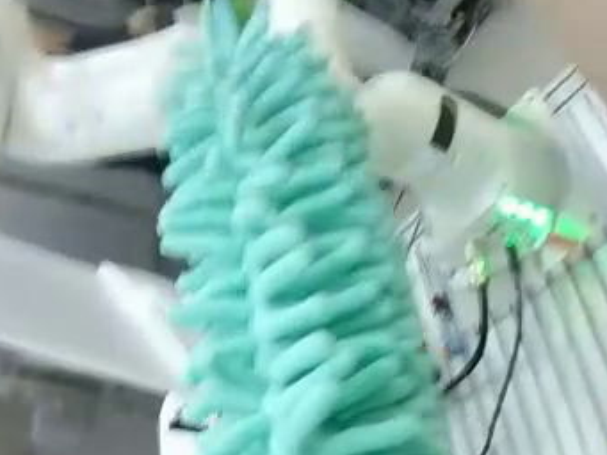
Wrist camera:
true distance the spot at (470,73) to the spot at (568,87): 146.0 centimetres
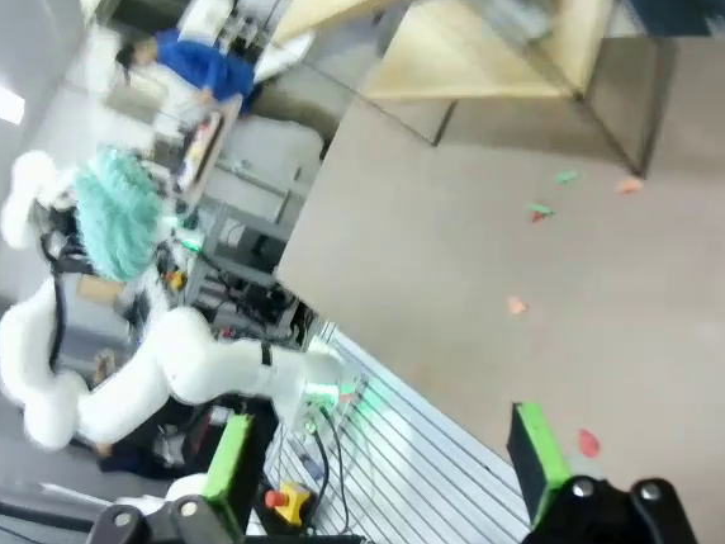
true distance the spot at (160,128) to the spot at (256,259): 316.0 centimetres
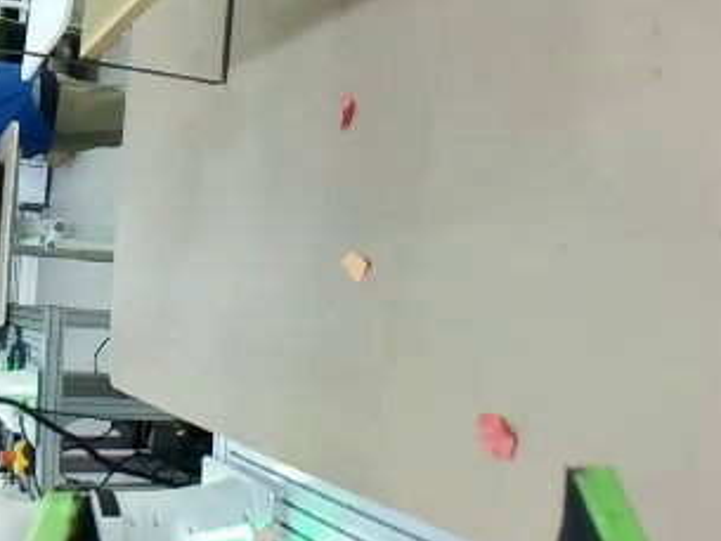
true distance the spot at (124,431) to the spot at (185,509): 178.5 centimetres
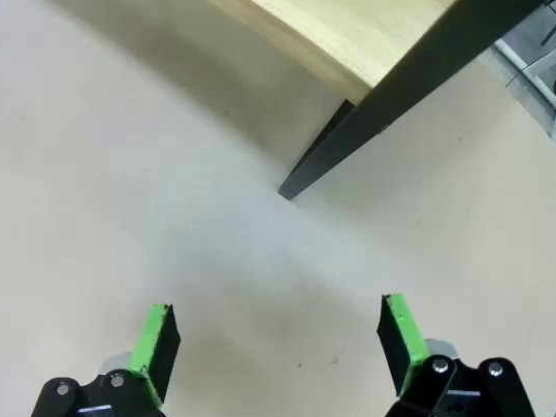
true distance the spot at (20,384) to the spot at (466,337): 36.1 centimetres
